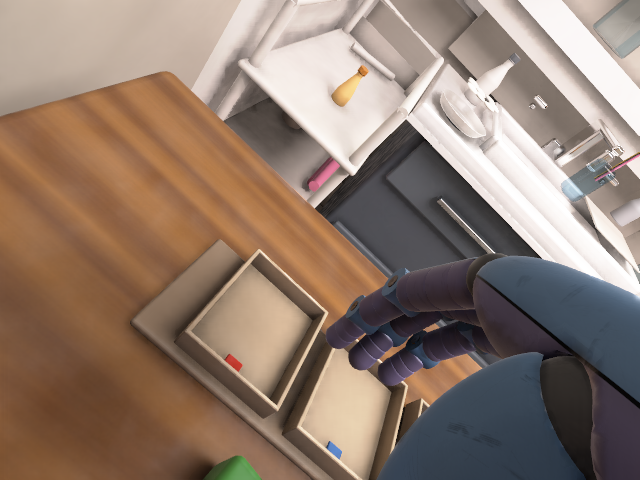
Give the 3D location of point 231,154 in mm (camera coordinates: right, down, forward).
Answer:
(-84, -82, 399)

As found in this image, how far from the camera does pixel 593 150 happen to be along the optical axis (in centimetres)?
160.3

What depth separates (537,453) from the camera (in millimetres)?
71

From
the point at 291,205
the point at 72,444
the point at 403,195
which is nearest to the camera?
the point at 72,444

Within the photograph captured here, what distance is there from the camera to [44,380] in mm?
209

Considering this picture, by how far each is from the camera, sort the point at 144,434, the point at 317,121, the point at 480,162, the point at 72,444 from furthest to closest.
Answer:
the point at 480,162, the point at 317,121, the point at 144,434, the point at 72,444

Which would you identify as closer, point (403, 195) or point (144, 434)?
point (144, 434)

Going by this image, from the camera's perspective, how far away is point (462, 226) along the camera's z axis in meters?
1.151

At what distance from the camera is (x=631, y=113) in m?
1.355

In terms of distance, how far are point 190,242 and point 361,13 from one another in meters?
1.214

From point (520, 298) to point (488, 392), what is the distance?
0.029 meters

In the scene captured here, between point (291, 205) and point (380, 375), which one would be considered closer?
point (380, 375)

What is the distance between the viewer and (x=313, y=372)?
304 mm

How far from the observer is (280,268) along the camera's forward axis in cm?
32.4

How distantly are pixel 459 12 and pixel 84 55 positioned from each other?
58.95 inches

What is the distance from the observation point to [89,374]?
22.3cm

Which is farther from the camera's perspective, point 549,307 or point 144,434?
point 144,434

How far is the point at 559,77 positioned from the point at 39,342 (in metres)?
1.637

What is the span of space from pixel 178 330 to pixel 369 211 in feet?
3.482

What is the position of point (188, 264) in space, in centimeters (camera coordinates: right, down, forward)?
(-9.4, 1.8, 30.0)

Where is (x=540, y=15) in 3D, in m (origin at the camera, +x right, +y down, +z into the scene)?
(0.690, -0.702, 1.309)

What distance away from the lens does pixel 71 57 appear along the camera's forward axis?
1.452 ft

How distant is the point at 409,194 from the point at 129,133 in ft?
3.113
